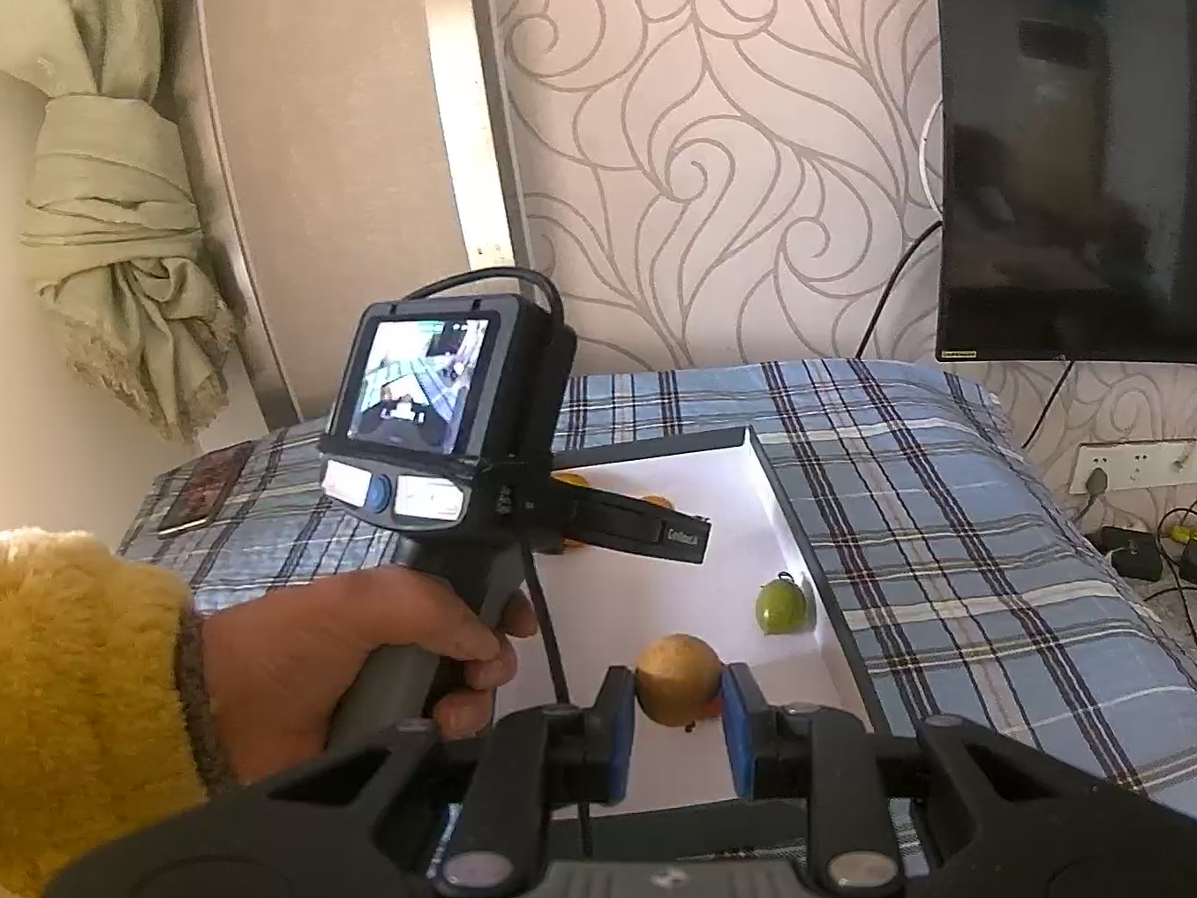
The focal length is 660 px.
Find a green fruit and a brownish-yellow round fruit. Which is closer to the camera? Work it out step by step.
Green fruit: at (782, 606), depth: about 34.5 cm
Brownish-yellow round fruit: at (676, 676), depth: about 13.3 cm
Depths: 13.3 < 34.5
Closer to the camera: brownish-yellow round fruit
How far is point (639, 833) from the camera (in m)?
0.23
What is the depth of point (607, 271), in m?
0.71
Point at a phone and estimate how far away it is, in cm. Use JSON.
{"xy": [204, 500], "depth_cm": 55.8}
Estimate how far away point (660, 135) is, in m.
0.62
